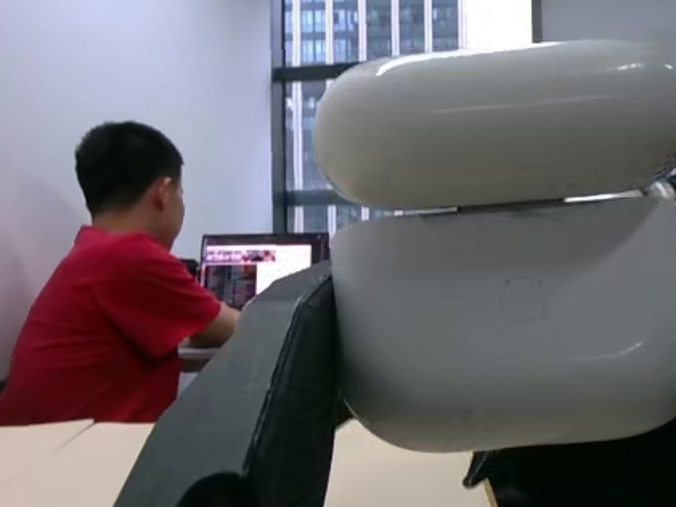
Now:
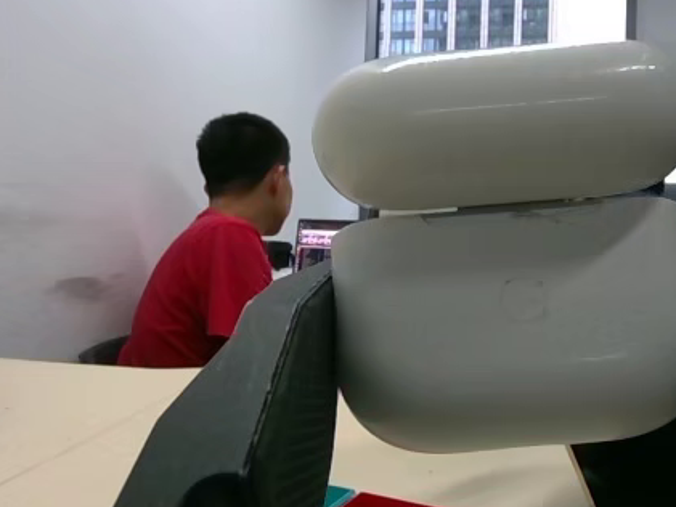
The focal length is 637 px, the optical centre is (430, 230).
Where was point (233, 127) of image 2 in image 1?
[116, 136]
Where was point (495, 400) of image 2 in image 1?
moved
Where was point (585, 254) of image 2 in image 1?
moved
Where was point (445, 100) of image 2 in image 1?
moved
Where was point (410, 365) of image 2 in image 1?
moved
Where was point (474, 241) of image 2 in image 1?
moved
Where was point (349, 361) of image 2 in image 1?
on the gripper
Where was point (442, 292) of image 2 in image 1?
moved
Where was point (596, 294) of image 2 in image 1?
moved
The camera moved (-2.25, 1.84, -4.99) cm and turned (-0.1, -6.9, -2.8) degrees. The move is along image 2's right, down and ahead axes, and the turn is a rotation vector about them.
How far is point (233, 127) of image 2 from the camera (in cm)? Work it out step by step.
Same point in image 1: (116, 136)
Lens distortion: small
Without the rotation = (116, 136) rotated by (0.1, 6.9, 2.8) degrees = (211, 127)
Parallax in x = 211 - 233 = -22 px
Pixels from centre = 211 - 430 = -219 px
Depth = (focal length × move right - pixels from centre × move ahead) / parallax = (637 × (-2.25) - (-219) × (-4.99)) / (-22) = (-1433.25 - 1092.81) / (-22) = -2526.06 / (-22) = 114.8 cm
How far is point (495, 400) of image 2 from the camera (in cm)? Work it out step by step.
Same point in image 1: it moved, so can't triangulate
Depth by eye ≈ 8.4 cm
